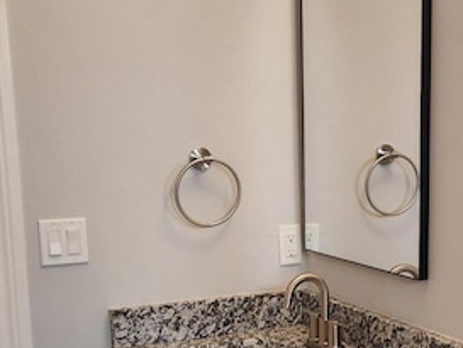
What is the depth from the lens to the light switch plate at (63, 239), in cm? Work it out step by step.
Edge pixels: (39, 242), (88, 242)
Actual span parallel to the image plane ~ 11.8 cm
Apparent span = 88 - 39 = 49 px
Focal length ~ 970 px
Depth = focal length * actual span / apparent span = 970 * 11.8 / 49 = 233.6 cm
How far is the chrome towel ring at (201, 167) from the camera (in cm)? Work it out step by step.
Edge pixels: (205, 147), (205, 231)
Actual span parallel to the image plane ~ 21.5 cm
Apparent span = 231 - 147 = 84 px
Depth = focal length * actual span / apparent span = 970 * 21.5 / 84 = 248.3 cm
